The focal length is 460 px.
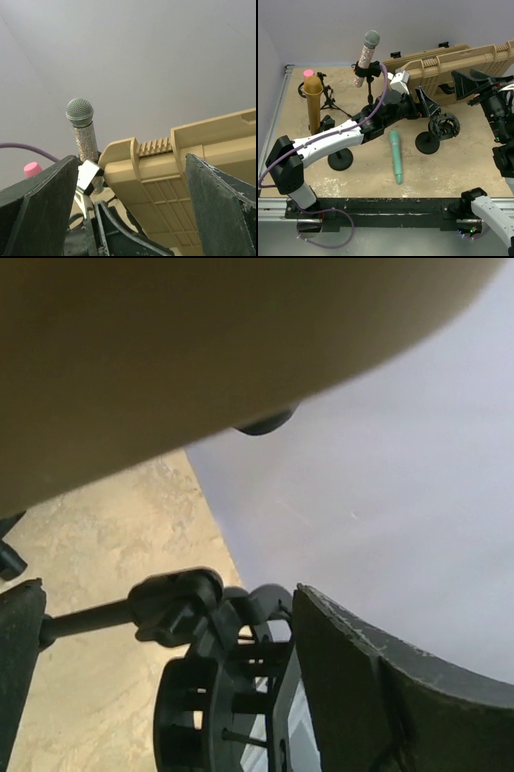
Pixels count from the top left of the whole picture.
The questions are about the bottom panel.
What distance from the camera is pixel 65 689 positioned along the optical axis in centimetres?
39.4

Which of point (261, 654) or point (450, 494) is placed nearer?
point (261, 654)

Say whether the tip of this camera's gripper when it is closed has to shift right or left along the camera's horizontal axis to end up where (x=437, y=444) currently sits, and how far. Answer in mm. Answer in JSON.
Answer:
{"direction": "right", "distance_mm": 230}

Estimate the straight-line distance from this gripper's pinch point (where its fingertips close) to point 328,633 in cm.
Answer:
5.5

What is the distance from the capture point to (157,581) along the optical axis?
0.608 ft

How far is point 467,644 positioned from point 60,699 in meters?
0.479

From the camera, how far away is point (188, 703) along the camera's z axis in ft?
0.568

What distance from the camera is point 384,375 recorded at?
555mm

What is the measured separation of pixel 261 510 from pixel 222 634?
0.490 metres

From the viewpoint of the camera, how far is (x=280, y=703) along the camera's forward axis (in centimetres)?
17.4

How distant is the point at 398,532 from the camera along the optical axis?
0.601 meters

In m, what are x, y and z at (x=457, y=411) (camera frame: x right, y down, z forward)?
(0.216, -0.113, 0.536)

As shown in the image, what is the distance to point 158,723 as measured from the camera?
17.2cm

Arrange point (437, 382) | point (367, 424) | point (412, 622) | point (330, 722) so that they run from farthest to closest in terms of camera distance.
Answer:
1. point (412, 622)
2. point (367, 424)
3. point (437, 382)
4. point (330, 722)

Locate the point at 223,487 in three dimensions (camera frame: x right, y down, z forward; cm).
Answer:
(-5.2, -4.0, 67.4)

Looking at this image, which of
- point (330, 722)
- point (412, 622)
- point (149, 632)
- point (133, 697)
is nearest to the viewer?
point (330, 722)

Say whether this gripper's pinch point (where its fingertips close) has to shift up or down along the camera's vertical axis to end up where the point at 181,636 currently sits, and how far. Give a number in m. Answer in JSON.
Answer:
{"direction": "down", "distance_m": 0.019}

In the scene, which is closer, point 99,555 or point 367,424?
point 99,555

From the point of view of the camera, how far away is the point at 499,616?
577mm

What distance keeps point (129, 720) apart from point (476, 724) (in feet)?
1.478

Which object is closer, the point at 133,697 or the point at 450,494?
the point at 133,697

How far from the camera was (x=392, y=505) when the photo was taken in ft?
1.952

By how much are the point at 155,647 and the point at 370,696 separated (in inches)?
17.50

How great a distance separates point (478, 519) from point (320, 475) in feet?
0.612

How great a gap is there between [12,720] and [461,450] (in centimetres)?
53.6

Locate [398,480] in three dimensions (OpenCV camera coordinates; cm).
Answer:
(16.6, -4.2, 58.3)

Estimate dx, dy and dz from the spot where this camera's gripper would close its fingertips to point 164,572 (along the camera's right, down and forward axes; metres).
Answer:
(-0.084, 0.043, 0.399)
